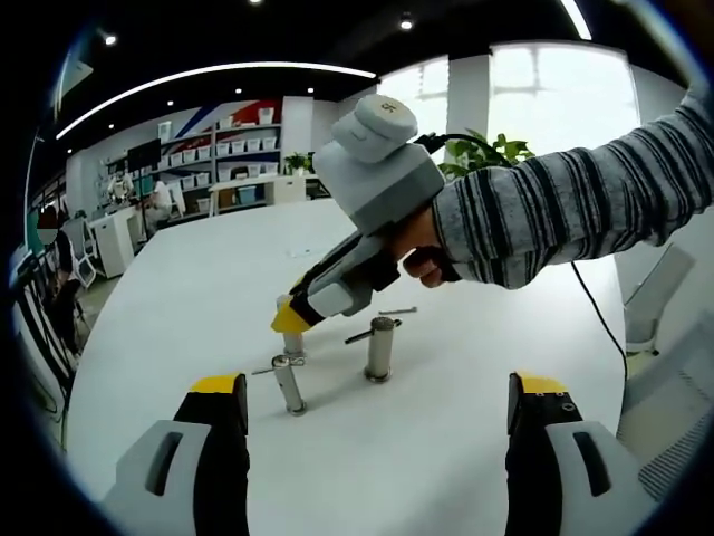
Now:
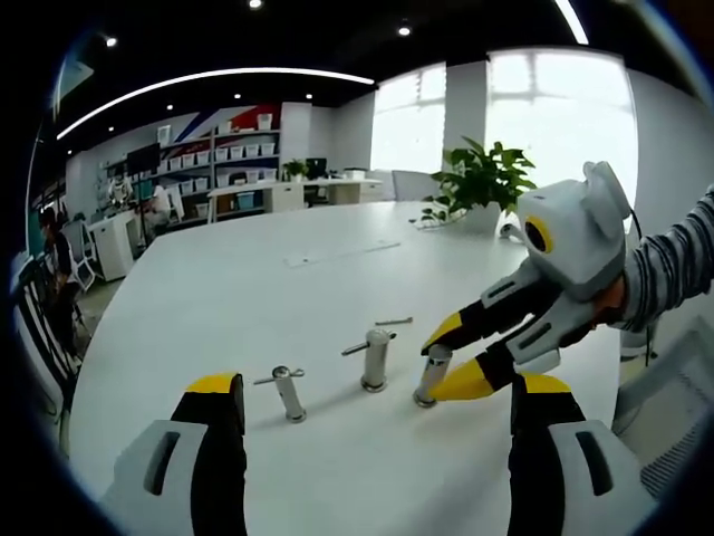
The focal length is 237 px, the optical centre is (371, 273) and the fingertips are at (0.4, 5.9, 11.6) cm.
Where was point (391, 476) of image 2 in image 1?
[394, 472]
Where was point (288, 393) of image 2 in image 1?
[288, 384]
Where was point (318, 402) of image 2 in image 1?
[320, 394]
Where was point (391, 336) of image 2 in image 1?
[395, 323]
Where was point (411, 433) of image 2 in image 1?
[413, 427]
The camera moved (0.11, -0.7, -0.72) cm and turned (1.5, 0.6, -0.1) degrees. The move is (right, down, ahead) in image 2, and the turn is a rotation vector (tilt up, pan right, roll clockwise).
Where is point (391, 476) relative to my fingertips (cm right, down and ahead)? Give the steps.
In image 1: (394, 472)
Lens distortion: too large to triangulate
Depth ≈ 13.0 cm
Right of the camera ≈ 1.4 cm
Down from the camera ≈ 15.3 cm
From the fingertips = (right, down, depth) - fingertips = (1.4, 15.3, 13.0) - (0.4, 5.9, 11.6) = (1.0, 9.4, 1.4) cm
Would closing now pinch that exact spot? no
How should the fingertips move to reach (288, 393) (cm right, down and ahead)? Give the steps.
In image 1: (288, 384)
Lens distortion: too large to triangulate
Depth ≈ 15.5 cm
Right of the camera ≈ -6.3 cm
Down from the camera ≈ 9.0 cm
From the fingertips = (right, down, depth) - fingertips = (-6.3, 9.0, 15.5) - (0.4, 5.9, 11.6) = (-6.7, 3.1, 3.9) cm
Would closing now pinch that exact spot? no
